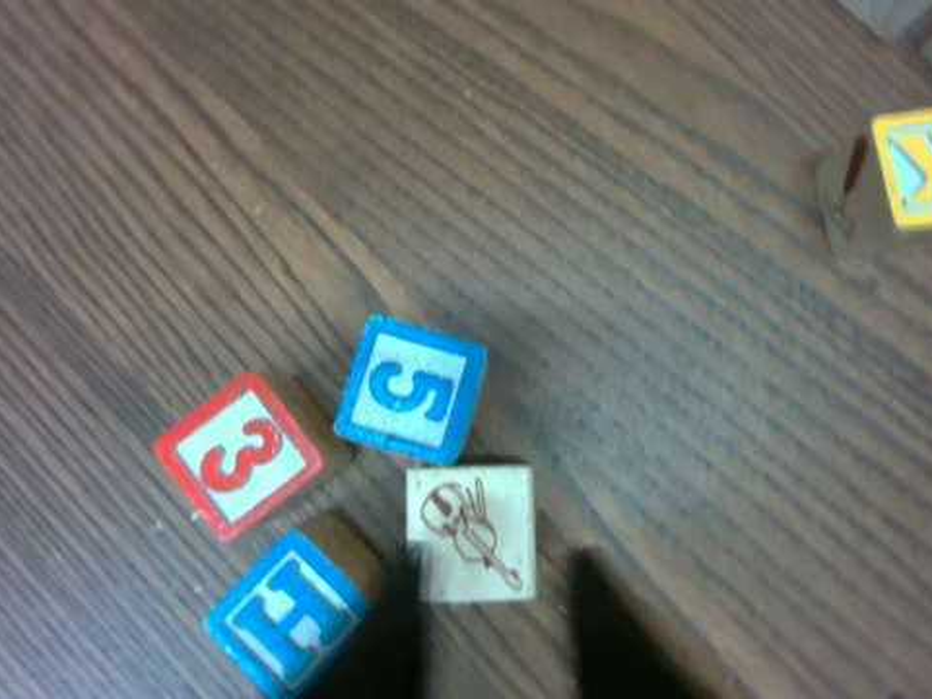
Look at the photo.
<question>Check whether the width of the cream-white cube @ (470, 501) is under 1.9 cm.</question>
<answer>No.</answer>
<question>Before I do anything, I need to know how wide the blue cube @ (418, 367) is. In centimetres, please. Digits only.</question>
<answer>3.0</answer>
<question>How much distance separates the camera from the cream-white cube @ (470, 501) in centimetres? Digits only.</question>
<answer>14.5</answer>
<question>Report the depth value at the blue cube @ (418, 367). In centimetres, please. Digits only.</question>
<answer>14.9</answer>
